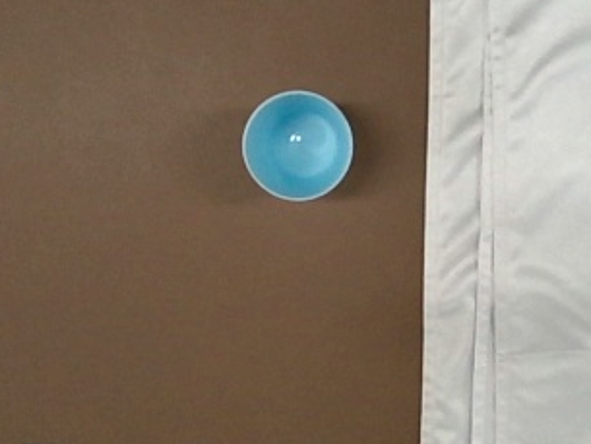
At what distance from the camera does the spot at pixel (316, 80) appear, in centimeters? 60.1
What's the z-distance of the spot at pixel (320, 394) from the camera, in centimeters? 62.5
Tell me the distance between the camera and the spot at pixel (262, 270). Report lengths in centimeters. 61.9
